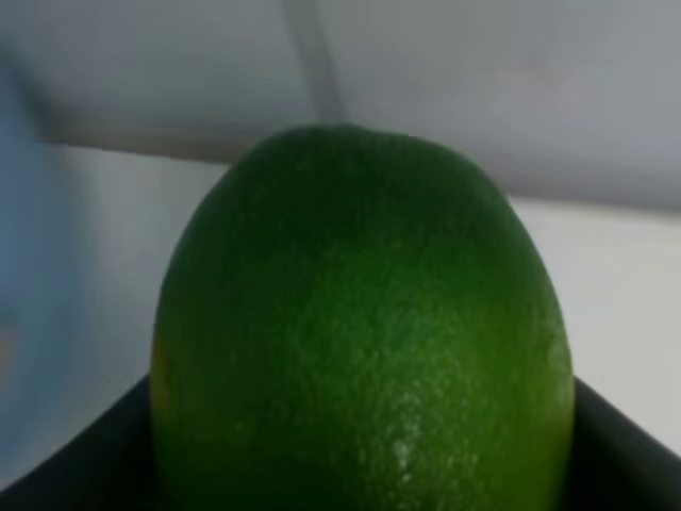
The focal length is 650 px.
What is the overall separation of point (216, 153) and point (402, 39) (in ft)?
0.338

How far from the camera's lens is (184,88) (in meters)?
0.233

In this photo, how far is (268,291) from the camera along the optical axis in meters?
0.077

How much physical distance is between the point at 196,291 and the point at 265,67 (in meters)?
0.146

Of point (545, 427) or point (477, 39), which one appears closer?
point (545, 427)

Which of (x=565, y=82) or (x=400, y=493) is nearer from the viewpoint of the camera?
(x=400, y=493)

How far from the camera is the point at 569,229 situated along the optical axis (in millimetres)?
242

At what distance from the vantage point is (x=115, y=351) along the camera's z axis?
238 millimetres

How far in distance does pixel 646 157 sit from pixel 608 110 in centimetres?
3.5

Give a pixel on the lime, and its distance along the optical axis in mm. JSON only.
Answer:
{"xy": [362, 331], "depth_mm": 74}

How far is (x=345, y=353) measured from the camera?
7.3 cm

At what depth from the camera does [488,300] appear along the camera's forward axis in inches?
3.15

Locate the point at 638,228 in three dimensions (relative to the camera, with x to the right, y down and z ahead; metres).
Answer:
(0.109, -0.010, 0.241)

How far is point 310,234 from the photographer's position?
8.0 cm

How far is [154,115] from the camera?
0.255 metres

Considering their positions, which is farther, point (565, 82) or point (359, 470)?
point (565, 82)

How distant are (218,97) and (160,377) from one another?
0.552ft

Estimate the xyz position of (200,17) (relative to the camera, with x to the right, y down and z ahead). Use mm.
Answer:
(-42, -70, 191)
